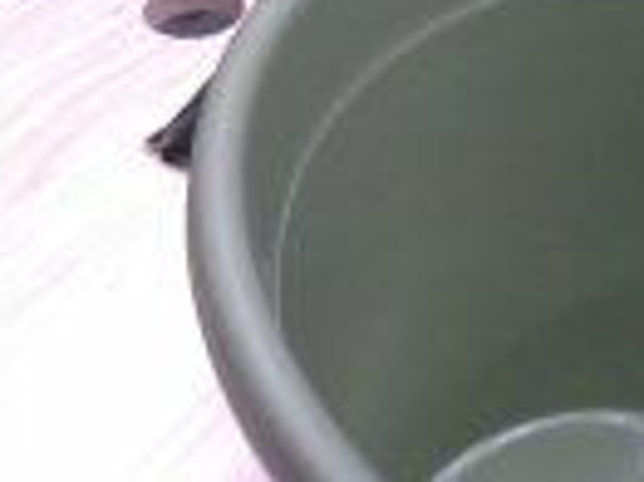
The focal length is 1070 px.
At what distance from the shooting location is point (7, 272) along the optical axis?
1.404ft

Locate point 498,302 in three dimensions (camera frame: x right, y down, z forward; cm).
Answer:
(4.9, 1.7, 29.3)

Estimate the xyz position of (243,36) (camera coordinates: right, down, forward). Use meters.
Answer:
(-0.013, -0.036, 0.194)

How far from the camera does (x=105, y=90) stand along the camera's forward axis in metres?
0.505

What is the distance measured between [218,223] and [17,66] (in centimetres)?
38.7

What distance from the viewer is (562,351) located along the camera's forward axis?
12.19 inches

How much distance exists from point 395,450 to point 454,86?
9.9cm

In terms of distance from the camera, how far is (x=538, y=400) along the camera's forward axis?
1.038ft

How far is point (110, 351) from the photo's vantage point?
398 mm

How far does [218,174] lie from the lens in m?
0.168

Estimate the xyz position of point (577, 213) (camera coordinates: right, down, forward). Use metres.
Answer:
(0.069, -0.007, 0.286)

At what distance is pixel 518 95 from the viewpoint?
264 millimetres

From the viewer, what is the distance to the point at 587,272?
297 mm

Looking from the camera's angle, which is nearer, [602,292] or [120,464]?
[602,292]

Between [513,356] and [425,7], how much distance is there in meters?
0.111

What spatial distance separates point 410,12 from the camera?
238 mm

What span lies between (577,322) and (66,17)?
0.337 m

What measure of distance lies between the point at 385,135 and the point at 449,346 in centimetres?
7.4

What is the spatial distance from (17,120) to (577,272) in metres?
0.291
